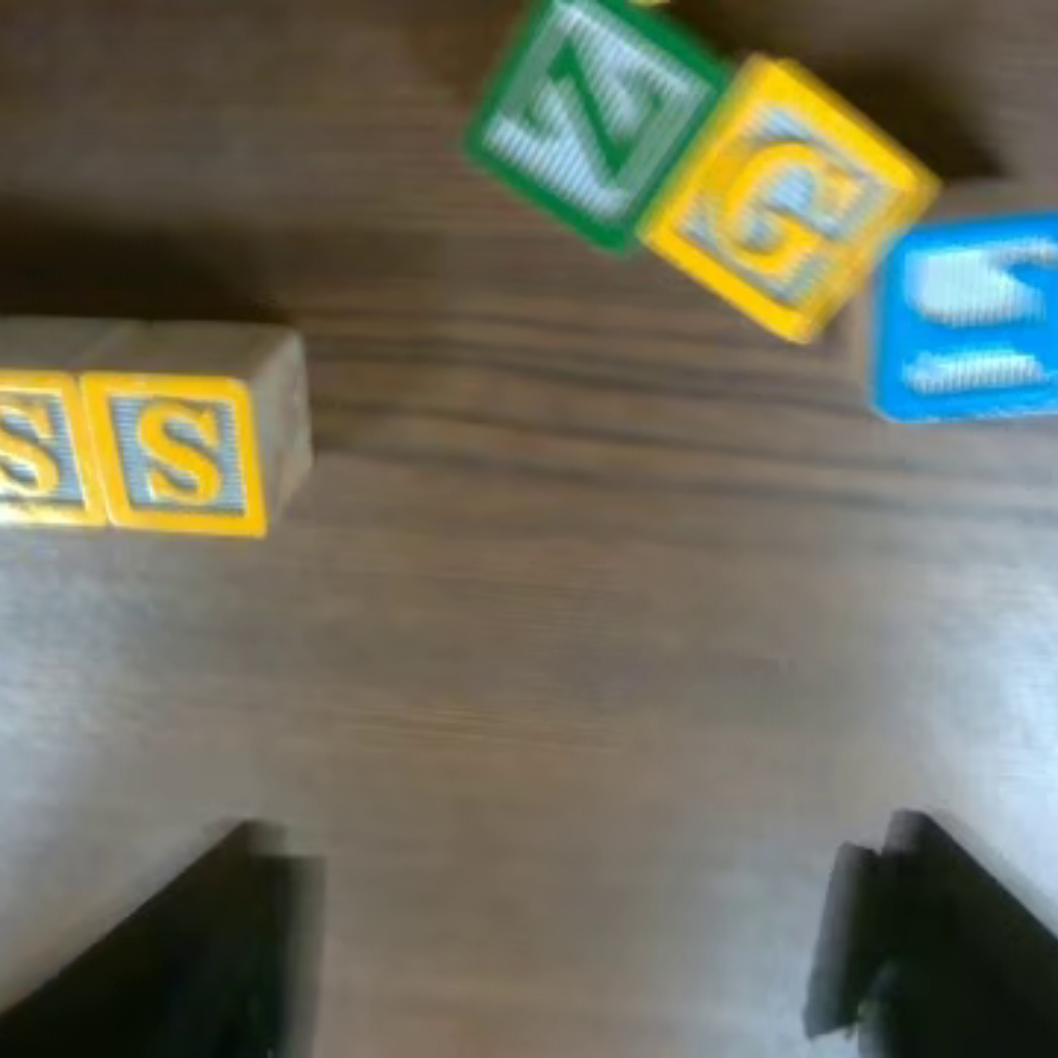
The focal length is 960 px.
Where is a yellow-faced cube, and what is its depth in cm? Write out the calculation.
Position in the image: (794, 195)
Edges: (698, 139), (875, 260)
Span in the image = √((875 - 698)² + (260 - 139)²) = 214 px
Real span ≈ 3.3 cm
Depth = focal length · real span / span in the image = 960 · 3.3 / 214 = 14.8 cm
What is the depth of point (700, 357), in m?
0.184
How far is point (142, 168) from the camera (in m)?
0.175
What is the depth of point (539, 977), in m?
0.278
